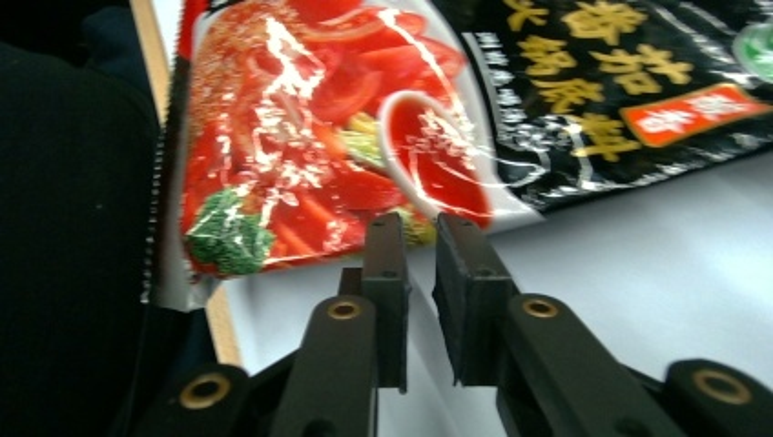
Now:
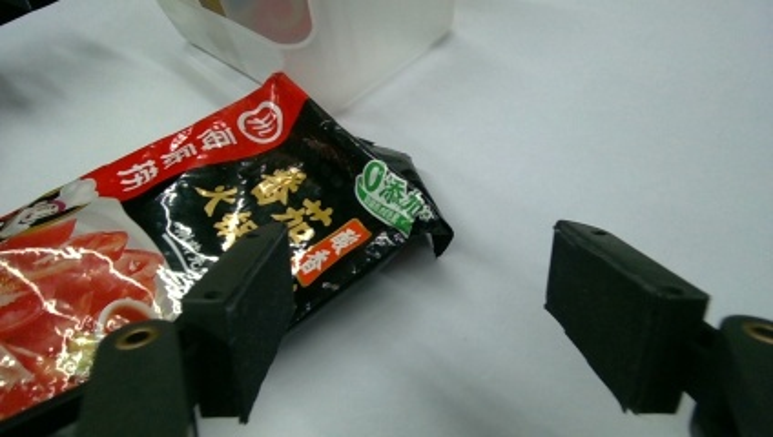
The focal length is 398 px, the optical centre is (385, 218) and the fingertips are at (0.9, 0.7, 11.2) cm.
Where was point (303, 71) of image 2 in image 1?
out of view
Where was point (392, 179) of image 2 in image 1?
out of view
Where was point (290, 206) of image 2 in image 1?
[621, 48]
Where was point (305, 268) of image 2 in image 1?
[647, 126]
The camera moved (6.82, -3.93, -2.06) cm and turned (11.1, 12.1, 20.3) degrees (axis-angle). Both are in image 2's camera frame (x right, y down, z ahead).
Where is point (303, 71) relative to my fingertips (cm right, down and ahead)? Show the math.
Same point in image 1: out of view, so can't triangulate
Estimated depth ≈ 21.0 cm
Right of the camera = (x - centre x) · depth / focal length = (303 - 385) · 21.0 / 398 = -4.3 cm
Down from the camera = (y - centre y) · depth / focal length = (71 - 218) · 21.0 / 398 = -7.8 cm
Offset = (right, down, depth) - fingertips = (-4.3, -7.8, 21.0) - (0.9, 0.7, 11.2) = (-5.2, -8.5, 9.8) cm
Between the fingers? no
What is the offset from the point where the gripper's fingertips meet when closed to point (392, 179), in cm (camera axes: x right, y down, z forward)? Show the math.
Same point in image 1: out of view, so can't triangulate
Estimated depth ≈ 16.1 cm
Right of the camera = (x - centre x) · depth / focal length = (392 - 385) · 16.1 / 398 = 0.3 cm
Down from the camera = (y - centre y) · depth / focal length = (179 - 218) · 16.1 / 398 = -1.6 cm
Offset = (right, down, depth) - fingertips = (0.3, -1.6, 16.1) - (0.9, 0.7, 11.2) = (-0.6, -2.3, 4.9) cm
Between the fingers? no
